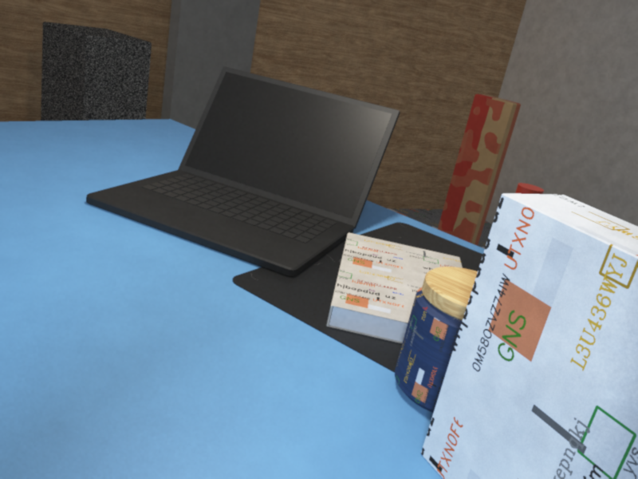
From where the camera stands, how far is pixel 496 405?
384mm

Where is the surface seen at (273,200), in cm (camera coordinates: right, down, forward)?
(-6.9, -5.9, 90.9)

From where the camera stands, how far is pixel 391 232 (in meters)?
0.912

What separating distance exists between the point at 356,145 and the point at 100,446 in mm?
611

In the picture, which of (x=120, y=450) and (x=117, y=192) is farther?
(x=117, y=192)

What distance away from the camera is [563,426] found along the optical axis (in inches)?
13.44

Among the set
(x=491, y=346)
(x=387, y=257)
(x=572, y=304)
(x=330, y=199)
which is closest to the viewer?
(x=572, y=304)

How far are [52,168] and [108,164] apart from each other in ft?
0.296

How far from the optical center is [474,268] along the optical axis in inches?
32.87

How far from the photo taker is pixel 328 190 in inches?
35.17

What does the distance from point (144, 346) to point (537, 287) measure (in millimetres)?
328

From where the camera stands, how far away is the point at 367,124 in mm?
906

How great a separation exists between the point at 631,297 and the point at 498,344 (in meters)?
0.097

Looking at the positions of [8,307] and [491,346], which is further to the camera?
[8,307]

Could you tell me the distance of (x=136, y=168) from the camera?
97.1cm

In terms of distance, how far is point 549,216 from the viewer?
13.62 inches

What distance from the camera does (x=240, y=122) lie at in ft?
3.150

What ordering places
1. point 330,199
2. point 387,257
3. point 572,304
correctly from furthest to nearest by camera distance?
point 330,199, point 387,257, point 572,304

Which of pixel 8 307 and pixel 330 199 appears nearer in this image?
pixel 8 307

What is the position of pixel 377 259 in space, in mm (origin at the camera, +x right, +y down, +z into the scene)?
(72, 25, 731)

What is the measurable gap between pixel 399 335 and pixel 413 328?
10.2 cm

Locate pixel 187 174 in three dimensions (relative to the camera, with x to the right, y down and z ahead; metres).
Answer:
(-0.210, -0.103, 0.947)

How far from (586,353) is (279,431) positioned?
22.7cm
